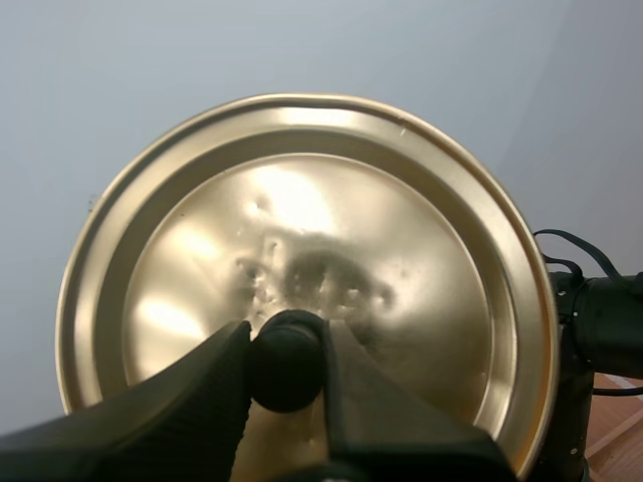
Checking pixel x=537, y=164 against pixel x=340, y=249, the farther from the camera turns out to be pixel x=537, y=164.
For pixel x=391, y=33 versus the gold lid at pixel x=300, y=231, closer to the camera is the gold lid at pixel x=300, y=231.
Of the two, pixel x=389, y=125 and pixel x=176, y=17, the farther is pixel x=176, y=17.
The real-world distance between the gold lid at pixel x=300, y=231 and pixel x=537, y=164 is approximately 46.3 centimeters.
